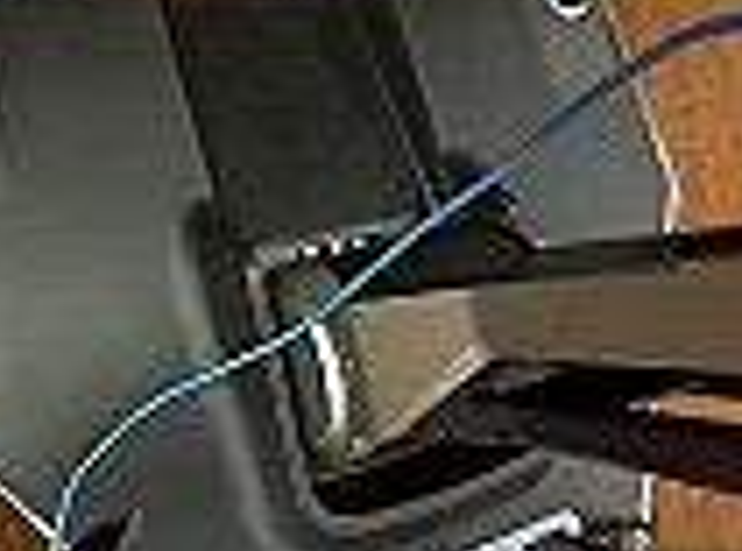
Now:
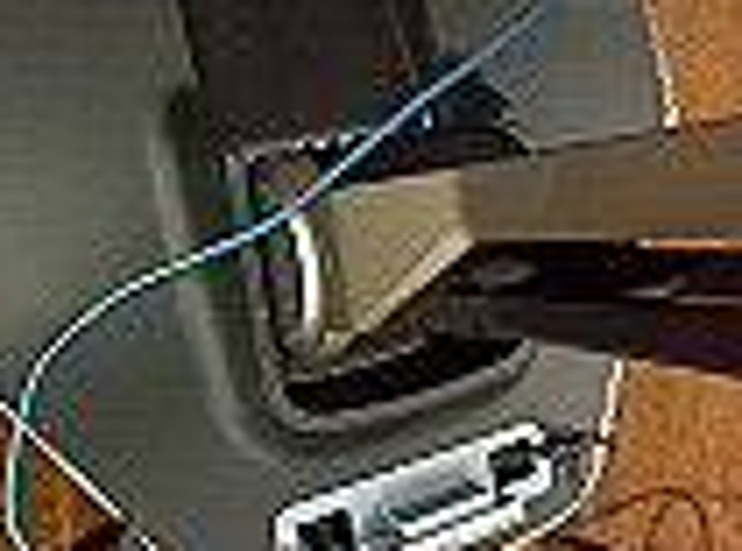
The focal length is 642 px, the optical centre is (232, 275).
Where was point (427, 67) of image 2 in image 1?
[430, 163]
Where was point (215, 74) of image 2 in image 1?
[229, 185]
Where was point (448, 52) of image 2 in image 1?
[448, 147]
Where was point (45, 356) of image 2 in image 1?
[81, 469]
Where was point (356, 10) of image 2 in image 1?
[361, 116]
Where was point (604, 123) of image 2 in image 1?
[609, 206]
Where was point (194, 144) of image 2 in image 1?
[214, 256]
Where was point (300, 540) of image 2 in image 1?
out of view
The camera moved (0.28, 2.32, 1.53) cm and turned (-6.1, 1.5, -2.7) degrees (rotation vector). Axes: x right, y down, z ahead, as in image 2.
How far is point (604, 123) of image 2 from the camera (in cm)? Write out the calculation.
In image 1: (609, 206)
Lens distortion: small
Without the rotation = (609, 206) rotated by (6.1, -1.5, 2.7) degrees = (597, 155)
Shift in y = 155 - 123 = 32 px
Pixels from centre = 155 - 275 = -120 px
Depth = (focal length · move down - pixels from centre · move ahead) / shift = (642 · 2.32 - (-120) · 1.53) / 32 = (1489.44 - (-183.6)) / 32 = 1673.04 / 32 = 52.3 cm
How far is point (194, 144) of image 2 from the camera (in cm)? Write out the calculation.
In image 1: (214, 256)
Lens distortion: small
Without the rotation = (214, 256) rotated by (6.1, -1.5, 2.7) degrees = (199, 186)
Shift in y = 186 - 144 = 42 px
Pixels from centre = 186 - 275 = -89 px
Depth = (focal length · move down - pixels from centre · move ahead) / shift = (642 · 2.32 - (-89) · 1.53) / 42 = (1489.44 - (-136.17)) / 42 = 1625.61 / 42 = 38.7 cm
